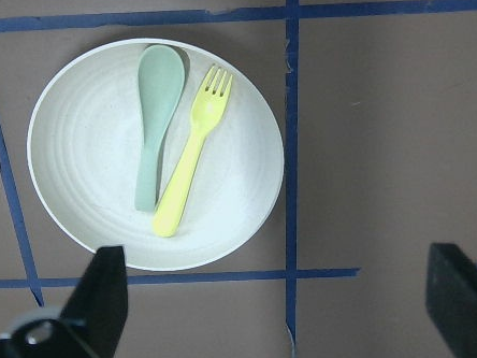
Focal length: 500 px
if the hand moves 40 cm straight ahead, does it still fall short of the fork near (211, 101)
No

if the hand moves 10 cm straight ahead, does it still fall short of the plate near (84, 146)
Yes

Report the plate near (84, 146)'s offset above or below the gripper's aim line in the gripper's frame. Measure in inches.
In the gripper's own frame, the vertical correction needed to align with the plate near (84, 146) is 0.9 in down.

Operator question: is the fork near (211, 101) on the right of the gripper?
No

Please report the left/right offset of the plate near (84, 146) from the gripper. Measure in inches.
Measured sideways from the fingers, the position of the plate near (84, 146) is 5.6 in left.

